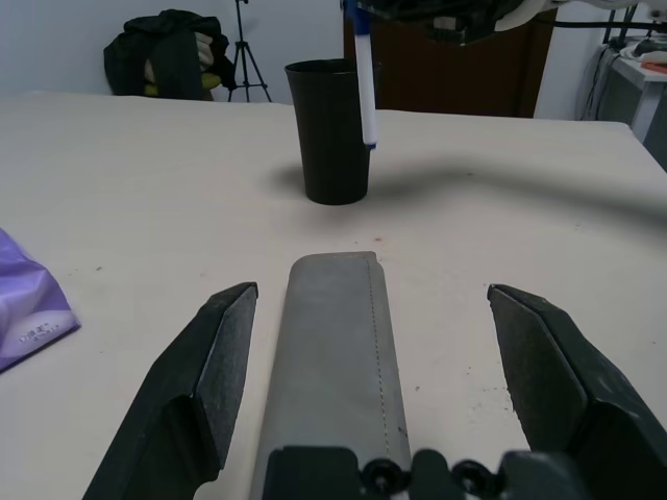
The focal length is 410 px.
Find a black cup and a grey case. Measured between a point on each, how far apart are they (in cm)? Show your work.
Black cup: at (323, 85), depth ≈ 31.1 cm
Grey case: at (335, 390), depth ≈ 16.8 cm
Difference across the image ≈ 18.5 cm
Depth difference = 31.1 - 16.8 = 14.3 cm
Distance = sqrt(difference across the image^2 + depth difference^2) = sqrt(18.5^2 + 14.3^2) = 23.4 cm
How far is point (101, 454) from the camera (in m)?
0.176
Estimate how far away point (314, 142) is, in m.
0.345
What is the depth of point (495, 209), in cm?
35.8
